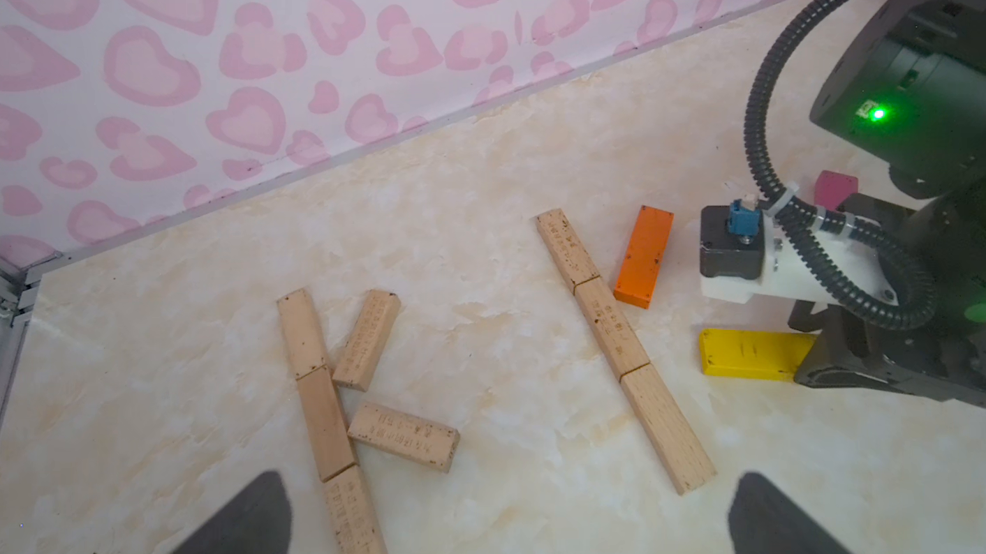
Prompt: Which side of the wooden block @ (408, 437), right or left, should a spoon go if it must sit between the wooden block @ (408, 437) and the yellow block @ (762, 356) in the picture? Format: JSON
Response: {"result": "right"}

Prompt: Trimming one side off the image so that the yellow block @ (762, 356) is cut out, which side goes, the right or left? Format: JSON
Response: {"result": "right"}

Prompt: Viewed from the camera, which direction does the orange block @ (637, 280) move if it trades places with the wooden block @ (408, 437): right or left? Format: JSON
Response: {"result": "left"}

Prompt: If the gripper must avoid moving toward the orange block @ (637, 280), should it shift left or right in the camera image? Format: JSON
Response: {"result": "left"}

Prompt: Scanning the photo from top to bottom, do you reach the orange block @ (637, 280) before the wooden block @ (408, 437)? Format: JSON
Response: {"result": "yes"}

